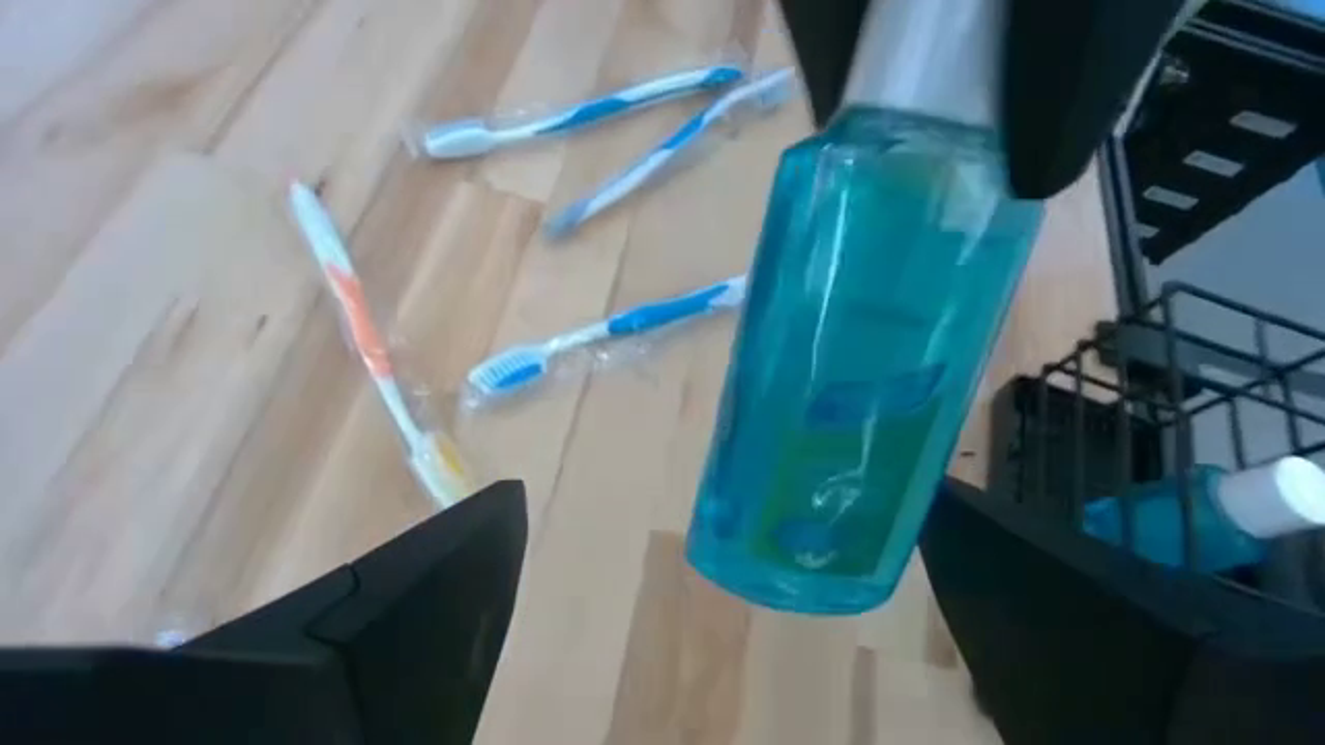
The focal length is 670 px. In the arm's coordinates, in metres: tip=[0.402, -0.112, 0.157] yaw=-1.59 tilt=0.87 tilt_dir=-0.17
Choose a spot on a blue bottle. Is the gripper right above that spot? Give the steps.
Blue bottle: pixel (860, 373)
Spot straight below the gripper: (728, 495)
Error right in the image ≈ 0.009 m
Error up in the image ≈ 0.005 m
Image right, in the arm's axes = (cos(yaw), sin(yaw)) = (cos(-1.59), sin(-1.59)) = (-0.019, -1.000)
Image up, in the arm's axes = (-sin(yaw), cos(yaw)) = (1.000, -0.019)
Move = error right · image right + error up · image up = 0.009 · (-0.019, -1.000) + 0.005 · (1.000, -0.019) = (0.005, -0.009) m
New position = tip + move = (0.402, -0.112) + (0.005, -0.009) = (0.407, -0.121) m
Distance to move = √(0.005² + (-0.009)²) = 0.010 m
Lined up (within 0.02 m)? 0.010 < 0.02, so yes
